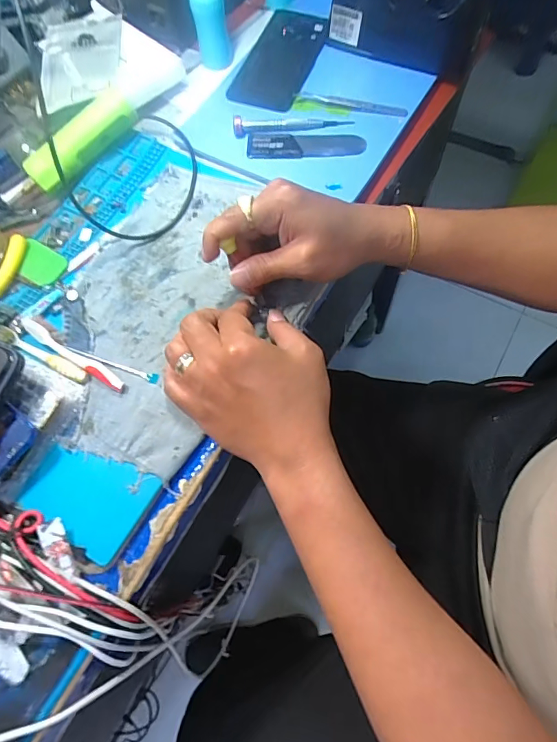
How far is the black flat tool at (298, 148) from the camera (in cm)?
43.4
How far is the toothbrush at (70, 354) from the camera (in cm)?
35.6
